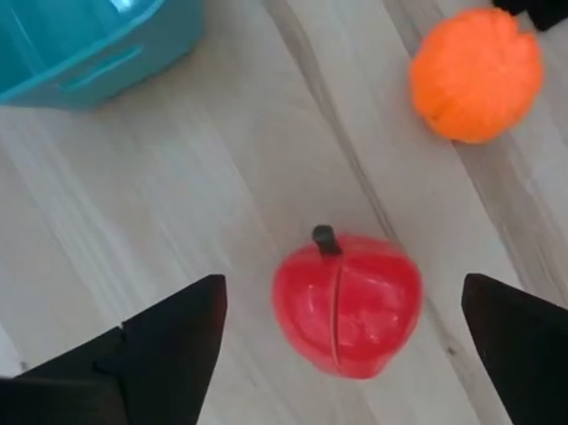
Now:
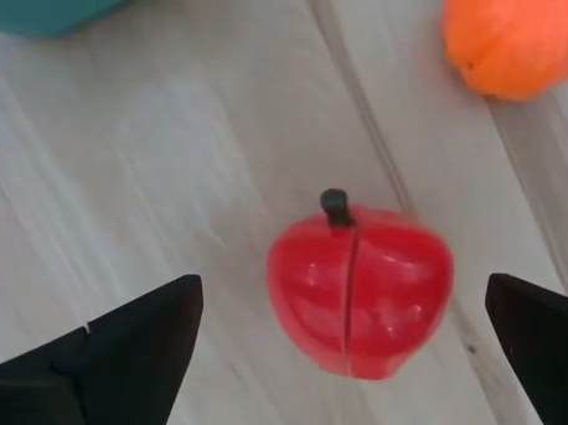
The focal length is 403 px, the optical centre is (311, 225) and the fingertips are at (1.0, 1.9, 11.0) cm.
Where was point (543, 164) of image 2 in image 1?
[504, 191]
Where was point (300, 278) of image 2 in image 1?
[300, 298]
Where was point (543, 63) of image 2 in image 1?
[489, 118]
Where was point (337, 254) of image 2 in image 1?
[328, 278]
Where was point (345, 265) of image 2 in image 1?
[333, 287]
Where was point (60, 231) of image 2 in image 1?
[100, 262]
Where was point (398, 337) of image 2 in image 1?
[380, 343]
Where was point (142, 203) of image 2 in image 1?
[166, 237]
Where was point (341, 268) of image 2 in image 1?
[331, 289]
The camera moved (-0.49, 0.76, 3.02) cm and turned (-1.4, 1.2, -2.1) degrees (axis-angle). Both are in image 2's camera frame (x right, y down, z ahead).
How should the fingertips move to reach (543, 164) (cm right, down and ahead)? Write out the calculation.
Match in image 1: (504, 191)
Lens distortion: small
Corrected for the turn = (504, 191) rotated by (1.4, -1.2, 2.1) degrees = (495, 188)
Shift in x = 495 - 543 = -48 px
Pixels from centre = 495 - 311 = 184 px
Depth = (focal length · move right - pixels from centre · move ahead) / shift = (403 · (-0.49) - 184 · 3.02) / (-48) = (-197.47 - 555.68) / (-48) = -753.15 / (-48) = 15.7 cm
Right of the camera = (x - centre x) · depth / focal length = (543 - 311) · 15.7 / 403 = 9.0 cm
Down from the camera = (y - centre y) · depth / focal length = (164 - 225) · 15.7 / 403 = -2.4 cm
From the fingertips = (right, down, depth) - fingertips = (9.0, -2.4, 15.7) - (1.0, 1.9, 11.0) = (8.0, -4.3, 4.7) cm
Between the fingers? no
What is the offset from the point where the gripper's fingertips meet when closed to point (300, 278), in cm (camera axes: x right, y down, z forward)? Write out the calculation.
Match in image 1: (300, 298)
Lens distortion: small
Corrected for the turn = (300, 298) rotated by (1.4, -1.2, 2.1) degrees = (289, 287)
Shift in x = 289 - 300 = -11 px
Pixels from centre = 289 - 311 = -22 px
Depth = (focal length · move right - pixels from centre · move ahead) / shift = (403 · (-0.49) - (-22) · 3.02) / (-11) = (-197.47 - (-66.44)) / (-11) = -131.03 / (-11) = 11.9 cm
Right of the camera = (x - centre x) · depth / focal length = (300 - 311) · 11.9 / 403 = -0.3 cm
Down from the camera = (y - centre y) · depth / focal length = (278 - 225) · 11.9 / 403 = 1.6 cm
From the fingertips = (right, down, depth) - fingertips = (-0.3, 1.6, 11.9) - (1.0, 1.9, 11.0) = (-1.3, -0.3, 0.9) cm
Between the fingers? maybe
